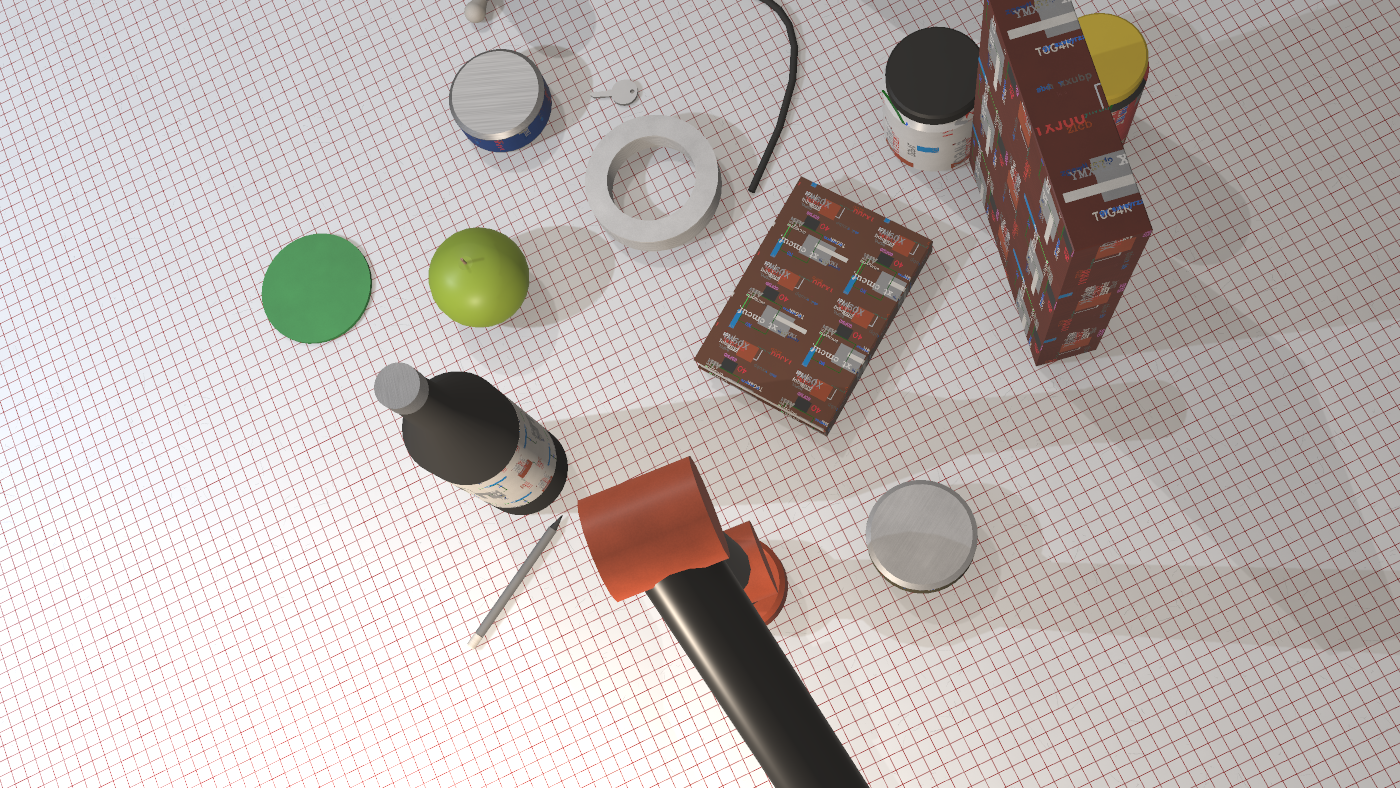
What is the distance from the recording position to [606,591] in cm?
115.6

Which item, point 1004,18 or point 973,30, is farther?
point 973,30

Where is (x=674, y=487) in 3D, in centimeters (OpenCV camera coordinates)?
(-1.3, 4.6, 70.7)

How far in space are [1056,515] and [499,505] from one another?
43.6 cm

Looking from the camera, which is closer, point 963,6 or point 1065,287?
point 1065,287

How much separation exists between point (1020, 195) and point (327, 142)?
0.632 metres

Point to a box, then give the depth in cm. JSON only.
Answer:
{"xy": [1053, 176], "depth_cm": 88.5}

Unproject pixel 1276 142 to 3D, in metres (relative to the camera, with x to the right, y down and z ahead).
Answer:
(0.466, -0.203, 1.160)

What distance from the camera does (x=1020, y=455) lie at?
1.133 metres

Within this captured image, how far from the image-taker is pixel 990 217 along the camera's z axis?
1164mm

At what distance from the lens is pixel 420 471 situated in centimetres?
120.2

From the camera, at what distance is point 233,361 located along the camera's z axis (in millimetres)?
1250

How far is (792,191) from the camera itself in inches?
46.60

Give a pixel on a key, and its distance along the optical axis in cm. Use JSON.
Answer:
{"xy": [620, 93], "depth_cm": 125.0}

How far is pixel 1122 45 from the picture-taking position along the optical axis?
41.47 inches

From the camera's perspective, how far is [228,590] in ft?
3.946

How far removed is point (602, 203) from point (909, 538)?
0.380 m

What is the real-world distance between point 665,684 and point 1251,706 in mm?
442

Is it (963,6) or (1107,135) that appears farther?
(963,6)
